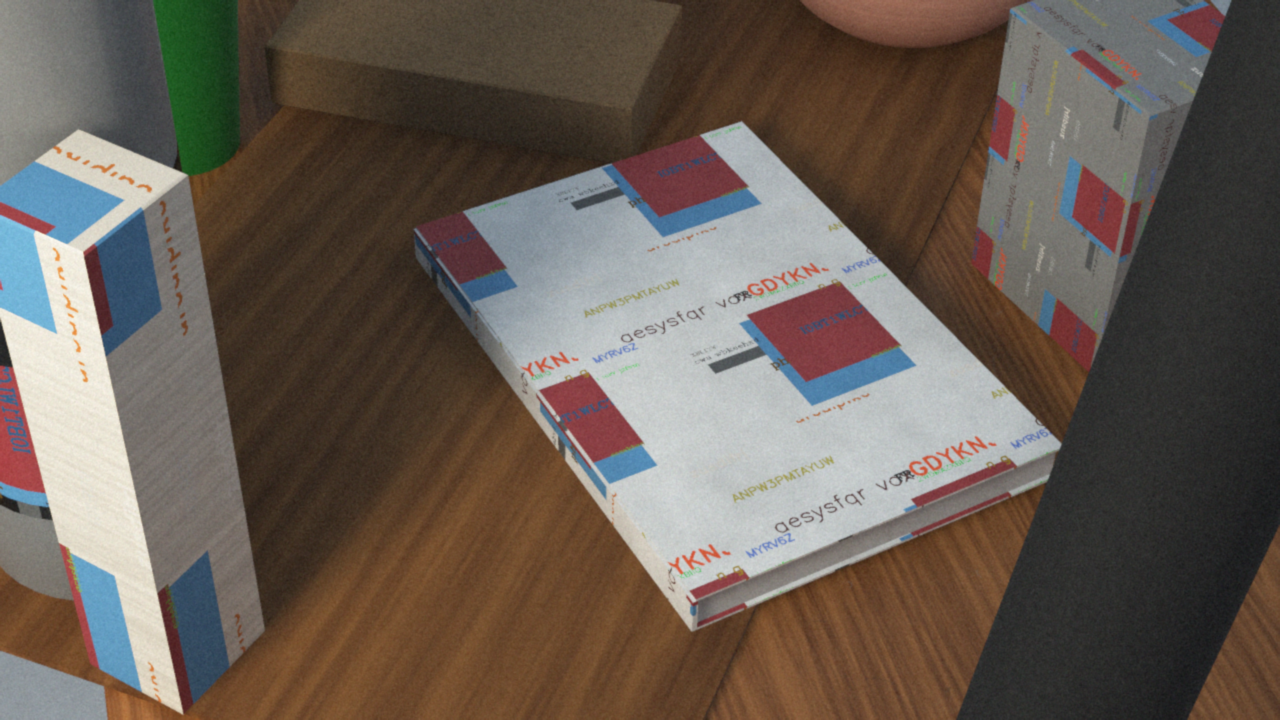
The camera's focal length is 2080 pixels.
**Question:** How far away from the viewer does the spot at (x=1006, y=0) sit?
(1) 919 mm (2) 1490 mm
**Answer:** 1

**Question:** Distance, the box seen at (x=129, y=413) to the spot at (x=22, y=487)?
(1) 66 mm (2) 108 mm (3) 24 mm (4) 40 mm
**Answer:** 2

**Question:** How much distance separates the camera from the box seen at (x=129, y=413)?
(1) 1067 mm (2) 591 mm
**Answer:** 2

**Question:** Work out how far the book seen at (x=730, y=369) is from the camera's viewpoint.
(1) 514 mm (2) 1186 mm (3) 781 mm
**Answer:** 3

